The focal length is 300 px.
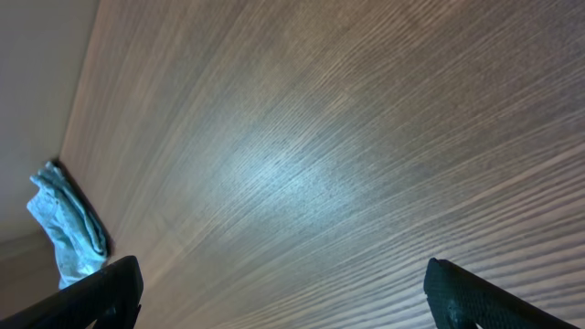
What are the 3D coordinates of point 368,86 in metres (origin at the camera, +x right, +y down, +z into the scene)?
(0.066, -0.065, 0.248)

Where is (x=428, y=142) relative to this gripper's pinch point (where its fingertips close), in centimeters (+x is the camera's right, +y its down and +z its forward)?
(10.9, -5.2, 13.7)

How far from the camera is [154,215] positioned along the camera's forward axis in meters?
0.493

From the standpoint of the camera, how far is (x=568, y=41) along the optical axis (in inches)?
6.93

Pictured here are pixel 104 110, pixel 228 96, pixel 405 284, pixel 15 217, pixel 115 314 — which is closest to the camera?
pixel 115 314

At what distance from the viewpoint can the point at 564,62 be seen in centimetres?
17.9

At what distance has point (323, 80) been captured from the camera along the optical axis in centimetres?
27.0

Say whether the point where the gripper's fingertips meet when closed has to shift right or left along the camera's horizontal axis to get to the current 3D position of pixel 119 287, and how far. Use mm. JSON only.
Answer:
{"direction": "left", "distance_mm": 47}

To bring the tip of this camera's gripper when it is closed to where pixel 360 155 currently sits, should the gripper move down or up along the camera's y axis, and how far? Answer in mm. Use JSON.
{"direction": "up", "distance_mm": 42}

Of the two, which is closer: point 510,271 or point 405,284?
point 510,271

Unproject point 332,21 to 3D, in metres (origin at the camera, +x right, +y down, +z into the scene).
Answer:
(0.036, -0.122, 0.253)

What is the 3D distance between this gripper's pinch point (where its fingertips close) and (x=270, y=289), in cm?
30.6

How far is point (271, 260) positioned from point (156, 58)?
305 mm

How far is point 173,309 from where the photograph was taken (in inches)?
20.96

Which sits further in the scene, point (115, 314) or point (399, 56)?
point (399, 56)

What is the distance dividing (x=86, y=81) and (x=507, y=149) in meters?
0.617

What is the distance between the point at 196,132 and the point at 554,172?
0.356 m

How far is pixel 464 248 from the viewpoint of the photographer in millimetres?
233

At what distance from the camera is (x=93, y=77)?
0.503 m

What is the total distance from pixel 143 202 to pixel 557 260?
20.75 inches

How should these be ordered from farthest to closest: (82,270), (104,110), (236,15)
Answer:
(82,270) > (104,110) > (236,15)

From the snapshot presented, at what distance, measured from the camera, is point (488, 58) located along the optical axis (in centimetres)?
19.9

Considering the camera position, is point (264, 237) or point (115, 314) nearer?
point (115, 314)

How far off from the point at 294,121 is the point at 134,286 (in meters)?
0.228

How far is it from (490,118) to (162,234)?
48.0 centimetres

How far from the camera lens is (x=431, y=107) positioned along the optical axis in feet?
0.737

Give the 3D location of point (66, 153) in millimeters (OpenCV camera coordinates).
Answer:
(-491, -24, 646)
